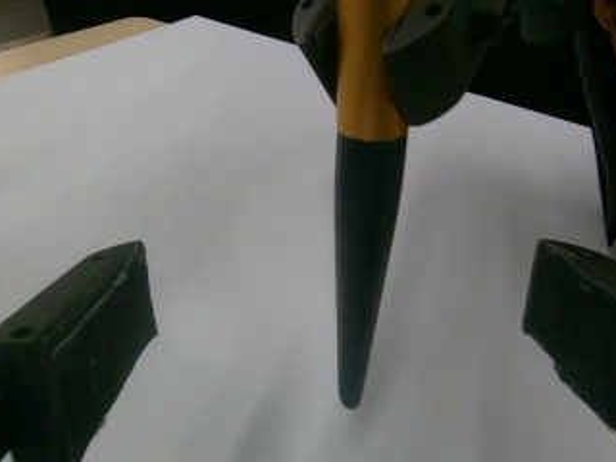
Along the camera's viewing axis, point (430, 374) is 7.9 in out.
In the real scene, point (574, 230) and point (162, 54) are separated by 16.6 in, point to point.
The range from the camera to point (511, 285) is 10.0 in.
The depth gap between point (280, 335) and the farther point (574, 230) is 4.2 in.
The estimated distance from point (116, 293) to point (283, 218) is 7.7 in.
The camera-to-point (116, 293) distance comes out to 3.0 in.
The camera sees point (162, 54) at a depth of 17.5 in.
